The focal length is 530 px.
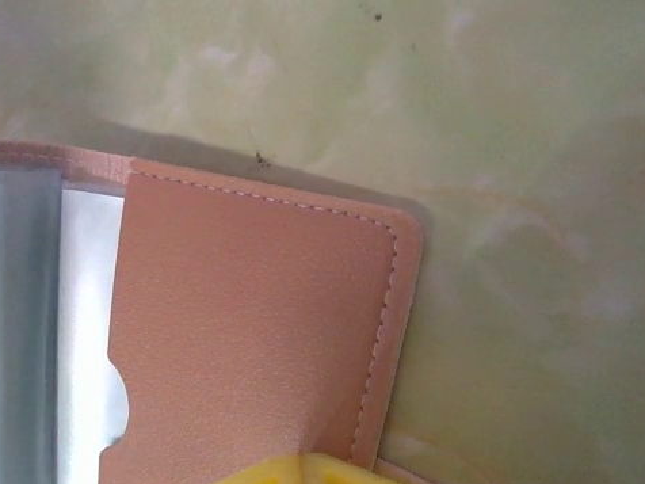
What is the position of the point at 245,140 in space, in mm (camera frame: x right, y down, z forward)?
(-14, -19, 98)

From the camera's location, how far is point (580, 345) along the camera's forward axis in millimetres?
73

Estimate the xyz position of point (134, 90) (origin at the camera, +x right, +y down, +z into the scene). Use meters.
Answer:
(-0.040, -0.032, 0.112)

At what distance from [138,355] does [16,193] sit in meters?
0.041

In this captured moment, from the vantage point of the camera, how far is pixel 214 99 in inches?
3.99

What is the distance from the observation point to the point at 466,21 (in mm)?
78

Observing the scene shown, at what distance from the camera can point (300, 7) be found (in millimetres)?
91

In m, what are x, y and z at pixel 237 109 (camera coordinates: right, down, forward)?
(-0.016, -0.025, 0.099)

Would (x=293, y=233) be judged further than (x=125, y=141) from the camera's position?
No

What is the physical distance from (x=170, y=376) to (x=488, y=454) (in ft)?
0.195

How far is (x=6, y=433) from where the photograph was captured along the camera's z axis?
109mm

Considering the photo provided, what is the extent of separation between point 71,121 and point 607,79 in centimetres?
11.0

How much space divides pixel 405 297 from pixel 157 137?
0.062 meters

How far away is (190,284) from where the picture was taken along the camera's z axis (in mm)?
98

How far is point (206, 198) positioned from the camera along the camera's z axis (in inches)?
3.80

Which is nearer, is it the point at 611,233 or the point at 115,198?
the point at 611,233

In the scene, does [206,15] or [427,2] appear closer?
[427,2]

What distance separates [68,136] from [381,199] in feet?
0.268

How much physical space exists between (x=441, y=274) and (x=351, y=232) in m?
0.015

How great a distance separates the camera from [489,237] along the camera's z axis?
78 millimetres

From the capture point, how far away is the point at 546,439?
7.6 centimetres
